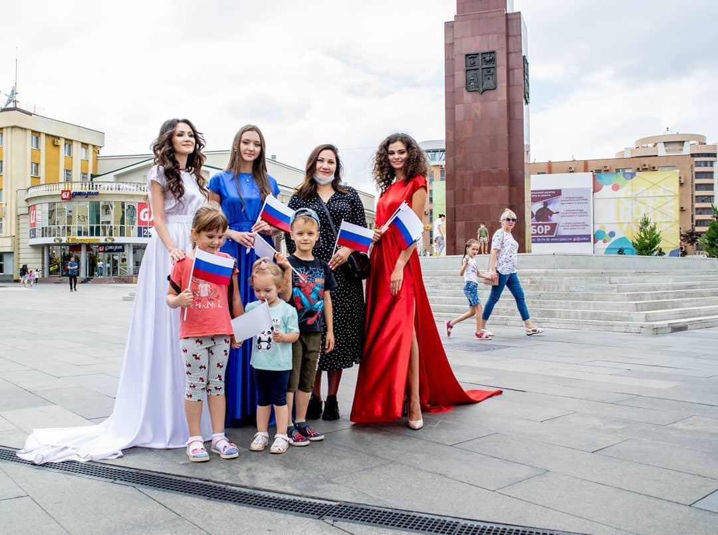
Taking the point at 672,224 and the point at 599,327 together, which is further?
the point at 672,224

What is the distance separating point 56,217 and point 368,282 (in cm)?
4891

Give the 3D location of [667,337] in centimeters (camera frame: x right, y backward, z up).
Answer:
(473, -983, -108)

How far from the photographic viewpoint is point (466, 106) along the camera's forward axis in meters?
21.1

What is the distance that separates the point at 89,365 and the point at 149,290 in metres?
3.62

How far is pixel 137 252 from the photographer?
157 feet

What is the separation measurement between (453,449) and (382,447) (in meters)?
0.42

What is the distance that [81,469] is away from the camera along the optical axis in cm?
344

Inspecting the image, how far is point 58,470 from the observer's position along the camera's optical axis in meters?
3.42

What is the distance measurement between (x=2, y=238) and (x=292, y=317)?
180 feet

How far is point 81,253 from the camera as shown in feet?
158

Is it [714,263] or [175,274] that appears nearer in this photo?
[175,274]

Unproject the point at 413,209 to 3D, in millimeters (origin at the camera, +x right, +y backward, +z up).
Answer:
(385, -4508, 411)

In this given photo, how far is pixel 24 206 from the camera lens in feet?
164

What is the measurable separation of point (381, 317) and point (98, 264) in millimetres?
47286

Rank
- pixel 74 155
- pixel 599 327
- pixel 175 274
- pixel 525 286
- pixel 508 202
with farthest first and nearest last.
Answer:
pixel 74 155
pixel 508 202
pixel 525 286
pixel 599 327
pixel 175 274

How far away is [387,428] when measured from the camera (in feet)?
14.3

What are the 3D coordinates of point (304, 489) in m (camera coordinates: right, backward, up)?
(-0.26, -3.09, -1.07)

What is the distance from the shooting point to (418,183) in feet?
14.9

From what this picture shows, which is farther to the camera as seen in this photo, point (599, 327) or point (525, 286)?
point (525, 286)

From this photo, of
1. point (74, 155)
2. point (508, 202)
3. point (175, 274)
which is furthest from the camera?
point (74, 155)

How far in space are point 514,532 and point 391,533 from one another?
1.61ft

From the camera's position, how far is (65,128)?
173 ft
